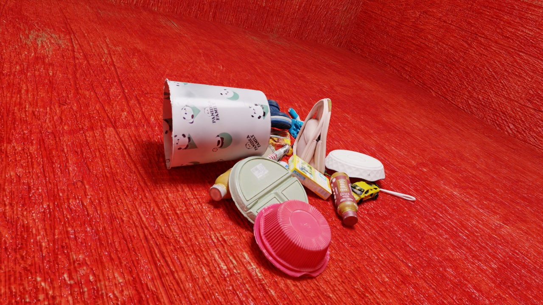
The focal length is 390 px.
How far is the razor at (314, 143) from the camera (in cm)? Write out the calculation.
Edges: (292, 148), (326, 143)
Actual size parallel to the image plane ≈ 12.2 cm
Size in pixels = √((326 - 292)² + (148 - 143)²) = 34 px
Depth = focal length × actual size / size in pixels = 390 × 12.2 / 34 = 139.9 cm
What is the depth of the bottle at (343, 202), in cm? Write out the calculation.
Edges: (336, 172), (352, 226)
Actual size parallel to the image plane ≈ 15.8 cm
Size in pixels = √((352 - 336)² + (226 - 172)²) = 56 px
Depth = focal length × actual size / size in pixels = 390 × 15.8 / 56 = 110.0 cm
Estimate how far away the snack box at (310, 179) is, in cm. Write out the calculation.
Edges: (288, 161), (331, 193)
Actual size parallel to the image plane ≈ 15.7 cm
Size in pixels = √((331 - 288)² + (193 - 161)²) = 54 px
Depth = focal length × actual size / size in pixels = 390 × 15.7 / 54 = 113.4 cm
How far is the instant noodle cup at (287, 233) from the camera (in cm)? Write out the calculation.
Edges: (255, 238), (331, 238)
Actual size parallel to the image plane ≈ 16.7 cm
Size in pixels = 331 - 255 = 76 px
Depth = focal length × actual size / size in pixels = 390 × 16.7 / 76 = 85.7 cm
